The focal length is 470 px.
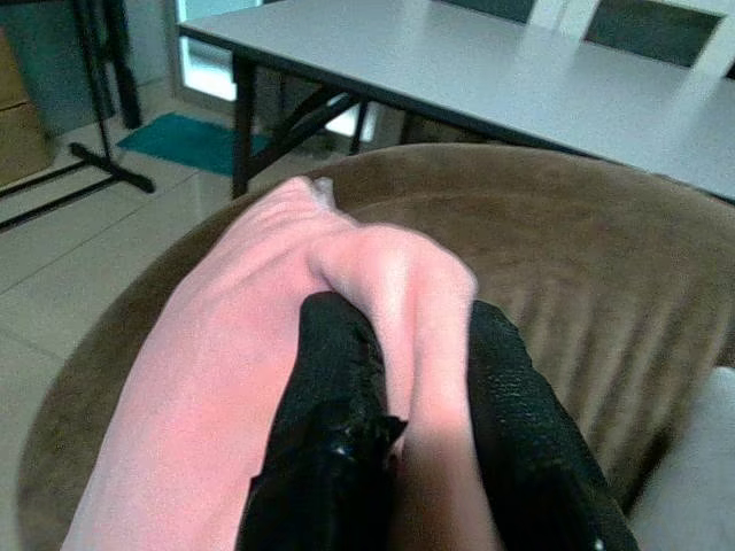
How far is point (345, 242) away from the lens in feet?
0.295

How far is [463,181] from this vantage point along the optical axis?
1.437 ft

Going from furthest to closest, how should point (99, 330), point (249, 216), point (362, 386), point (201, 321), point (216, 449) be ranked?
point (99, 330)
point (249, 216)
point (201, 321)
point (216, 449)
point (362, 386)

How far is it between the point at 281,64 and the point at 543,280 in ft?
1.383

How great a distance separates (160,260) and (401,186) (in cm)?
21.7

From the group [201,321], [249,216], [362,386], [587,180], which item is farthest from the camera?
[587,180]

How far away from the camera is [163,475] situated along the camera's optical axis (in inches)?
3.77

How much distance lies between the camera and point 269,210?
7.49 inches

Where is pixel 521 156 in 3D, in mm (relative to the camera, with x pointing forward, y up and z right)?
(465, 112, 152)

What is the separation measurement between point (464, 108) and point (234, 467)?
0.537m

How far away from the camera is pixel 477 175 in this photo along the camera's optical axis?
443 mm

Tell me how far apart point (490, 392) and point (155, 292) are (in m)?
0.344

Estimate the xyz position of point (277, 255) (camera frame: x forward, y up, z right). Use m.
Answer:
(0.125, 0.004, -0.024)

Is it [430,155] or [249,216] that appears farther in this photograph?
[430,155]

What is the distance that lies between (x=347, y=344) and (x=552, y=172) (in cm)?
43.5

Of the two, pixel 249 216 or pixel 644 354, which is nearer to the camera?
pixel 249 216

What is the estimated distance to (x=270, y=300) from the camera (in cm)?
11.0

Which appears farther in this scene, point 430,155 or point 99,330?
point 430,155

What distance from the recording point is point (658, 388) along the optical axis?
0.420m

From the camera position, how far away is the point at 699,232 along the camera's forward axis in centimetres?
42.1

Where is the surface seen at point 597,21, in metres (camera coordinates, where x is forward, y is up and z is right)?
(0.977, 0.518, 0.478)

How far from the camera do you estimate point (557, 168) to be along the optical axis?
0.455 m

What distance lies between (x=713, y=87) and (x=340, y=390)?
106.3cm
